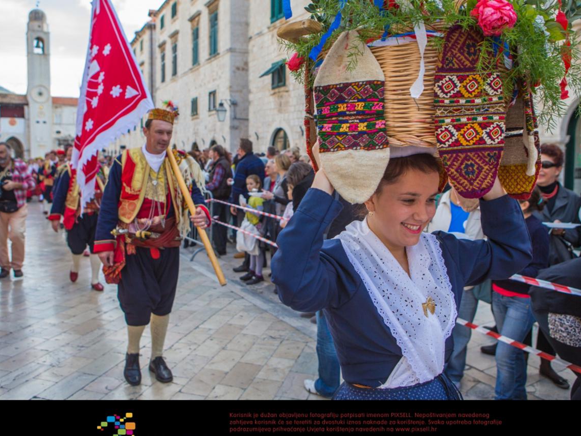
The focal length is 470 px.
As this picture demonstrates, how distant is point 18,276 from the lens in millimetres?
7737

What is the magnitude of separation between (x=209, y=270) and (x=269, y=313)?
8.74 feet

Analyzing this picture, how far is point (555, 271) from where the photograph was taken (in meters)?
2.72

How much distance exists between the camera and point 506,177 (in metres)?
1.75

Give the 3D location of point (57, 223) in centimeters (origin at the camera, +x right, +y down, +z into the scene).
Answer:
(-368, 9, 759)

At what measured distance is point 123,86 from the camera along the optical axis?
154 inches

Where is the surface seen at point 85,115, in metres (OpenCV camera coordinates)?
(-1.74, -0.87, 4.06)

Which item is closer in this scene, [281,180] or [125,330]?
[125,330]

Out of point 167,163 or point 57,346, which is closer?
point 167,163

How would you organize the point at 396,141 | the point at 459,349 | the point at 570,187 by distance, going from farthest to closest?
the point at 570,187 > the point at 459,349 > the point at 396,141

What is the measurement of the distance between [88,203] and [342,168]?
6.29 meters

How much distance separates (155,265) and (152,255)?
10 centimetres

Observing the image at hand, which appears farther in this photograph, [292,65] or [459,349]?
[459,349]

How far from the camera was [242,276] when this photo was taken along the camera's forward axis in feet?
24.8

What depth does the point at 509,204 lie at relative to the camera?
5.85ft

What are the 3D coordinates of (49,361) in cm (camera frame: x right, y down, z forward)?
(-224, 133, 446)

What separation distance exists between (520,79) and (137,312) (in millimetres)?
3388

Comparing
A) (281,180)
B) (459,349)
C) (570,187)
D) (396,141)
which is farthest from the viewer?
(570,187)

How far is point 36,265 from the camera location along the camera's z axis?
342 inches

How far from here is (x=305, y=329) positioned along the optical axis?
5263 millimetres

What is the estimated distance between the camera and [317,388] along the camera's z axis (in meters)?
3.77

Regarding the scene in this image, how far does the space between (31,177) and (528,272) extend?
765 centimetres

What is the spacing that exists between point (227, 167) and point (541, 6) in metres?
8.31
